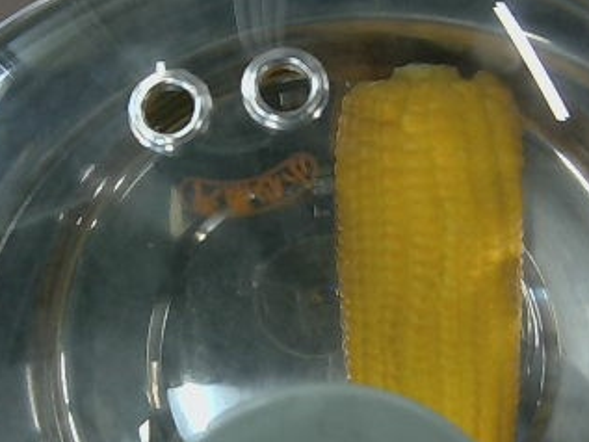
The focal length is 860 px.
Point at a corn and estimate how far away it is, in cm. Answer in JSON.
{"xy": [430, 140], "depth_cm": 21.8}
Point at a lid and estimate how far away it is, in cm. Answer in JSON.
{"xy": [75, 257], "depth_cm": 24.4}
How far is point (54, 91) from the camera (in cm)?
20.2
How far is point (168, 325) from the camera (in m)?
0.275
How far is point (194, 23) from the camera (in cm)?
20.2
